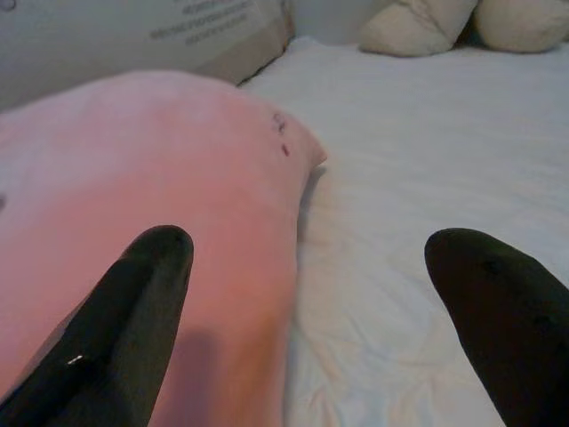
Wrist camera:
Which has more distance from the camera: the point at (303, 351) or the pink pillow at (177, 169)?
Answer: In terms of distance to the camera, between the pink pillow at (177, 169) and the point at (303, 351) the larger belongs to the point at (303, 351).
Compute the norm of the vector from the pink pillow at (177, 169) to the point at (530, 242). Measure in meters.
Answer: Taking depth into account, the pink pillow at (177, 169) and the point at (530, 242) are 0.309 m apart.
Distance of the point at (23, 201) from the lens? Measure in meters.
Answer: The z-distance from the camera to the point at (23, 201) is 0.175 m.
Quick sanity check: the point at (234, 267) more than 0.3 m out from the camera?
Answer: No.
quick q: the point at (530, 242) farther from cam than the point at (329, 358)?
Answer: Yes.
